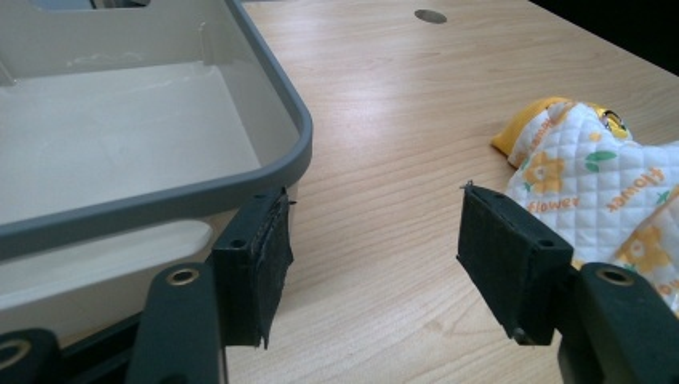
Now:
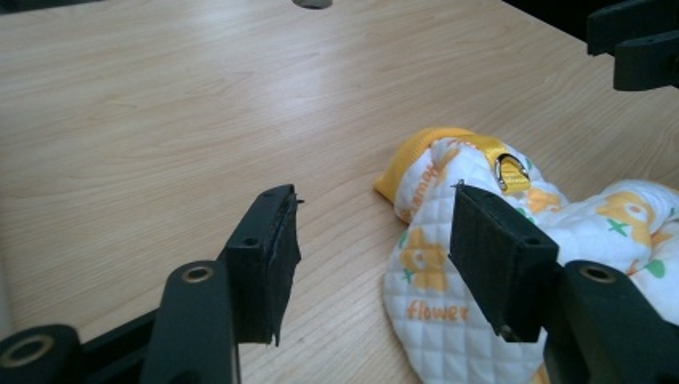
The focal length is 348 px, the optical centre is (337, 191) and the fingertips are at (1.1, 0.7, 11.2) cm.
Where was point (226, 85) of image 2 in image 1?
[374, 64]
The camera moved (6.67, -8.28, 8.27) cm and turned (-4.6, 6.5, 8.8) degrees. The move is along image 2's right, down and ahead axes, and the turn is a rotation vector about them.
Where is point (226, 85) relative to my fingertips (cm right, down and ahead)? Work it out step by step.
Same point in image 1: (374, 64)
Lens distortion: small
Corrected for the turn = (374, 64) rotated by (4.6, -6.5, -8.8) degrees = (312, 30)
Shift in x = 312 − 226 = 86 px
Pixels from centre = 312 − 337 = -25 px
Depth = (focal length × move right − pixels from centre × move ahead) ÷ shift = (348 × 6.67 − (-25) × 8.27) ÷ 86 = (2321.16 − (-206.75)) ÷ 86 = 2527.91 ÷ 86 = 29.4 cm
Right of the camera = (x − centre x) × depth ÷ focal length = (226 − 337) × 29.4 ÷ 348 = -9.4 cm
Down from the camera = (y − centre y) × depth ÷ focal length = (85 − 191) × 29.4 ÷ 348 = -9.0 cm
From the fingertips = (right, down, depth) − fingertips = (-9.4, -9.0, 29.4) − (1.1, 0.7, 11.2) = (-10.5, -9.7, 18.2) cm
Would closing now pinch that exact spot? no
